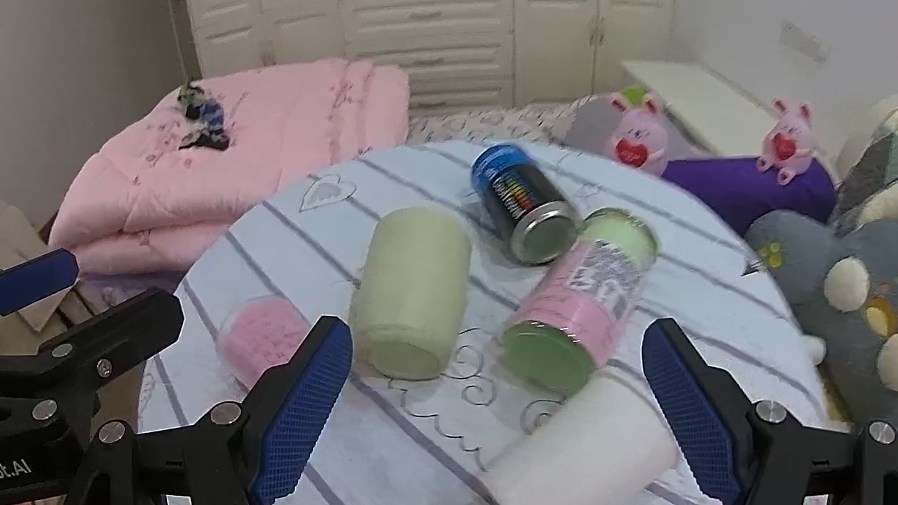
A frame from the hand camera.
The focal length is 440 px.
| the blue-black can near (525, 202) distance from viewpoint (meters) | 0.353 |
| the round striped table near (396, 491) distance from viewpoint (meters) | 0.212 |
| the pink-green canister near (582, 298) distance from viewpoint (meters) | 0.257 |
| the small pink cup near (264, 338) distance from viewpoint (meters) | 0.239 |
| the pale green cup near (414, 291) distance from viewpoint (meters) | 0.272 |
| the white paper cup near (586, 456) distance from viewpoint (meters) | 0.181 |
